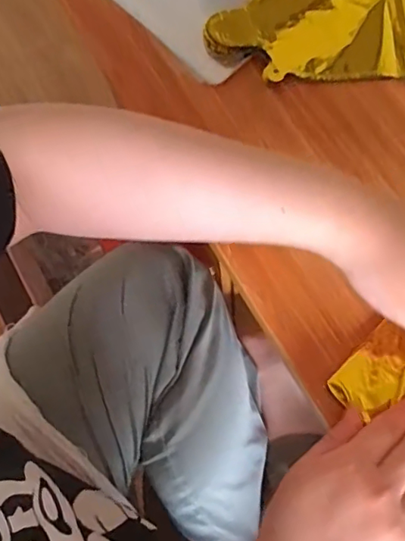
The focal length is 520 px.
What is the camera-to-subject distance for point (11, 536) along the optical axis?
0.274 m

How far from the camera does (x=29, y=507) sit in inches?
11.68

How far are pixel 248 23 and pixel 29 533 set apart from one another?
40.8cm

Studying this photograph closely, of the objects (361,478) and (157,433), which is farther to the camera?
(157,433)

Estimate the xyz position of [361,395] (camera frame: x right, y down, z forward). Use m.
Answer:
(0.111, 0.087, 0.348)

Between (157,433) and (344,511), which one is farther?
(157,433)

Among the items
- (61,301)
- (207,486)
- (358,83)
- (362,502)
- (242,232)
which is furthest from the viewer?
(61,301)

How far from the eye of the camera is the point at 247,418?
1.794 feet

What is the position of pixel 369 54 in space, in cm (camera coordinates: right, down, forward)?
(14.4, -18.2, 45.2)

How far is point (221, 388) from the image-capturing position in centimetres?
53.8

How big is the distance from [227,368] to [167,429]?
0.087 m

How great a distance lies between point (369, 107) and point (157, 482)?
1.374 feet

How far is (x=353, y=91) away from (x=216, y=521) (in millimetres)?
427

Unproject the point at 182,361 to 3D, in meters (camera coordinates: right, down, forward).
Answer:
(-0.019, 0.097, 0.538)

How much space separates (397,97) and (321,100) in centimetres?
6.1

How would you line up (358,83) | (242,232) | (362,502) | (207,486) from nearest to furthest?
1. (362,502)
2. (242,232)
3. (358,83)
4. (207,486)

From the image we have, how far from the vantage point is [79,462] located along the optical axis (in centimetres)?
48.8

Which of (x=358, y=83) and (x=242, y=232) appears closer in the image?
(x=242, y=232)

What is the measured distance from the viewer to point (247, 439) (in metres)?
0.541

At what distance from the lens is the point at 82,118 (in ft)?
1.109

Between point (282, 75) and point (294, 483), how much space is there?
32.1 centimetres

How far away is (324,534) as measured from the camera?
0.897ft

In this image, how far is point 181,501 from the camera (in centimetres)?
52.9
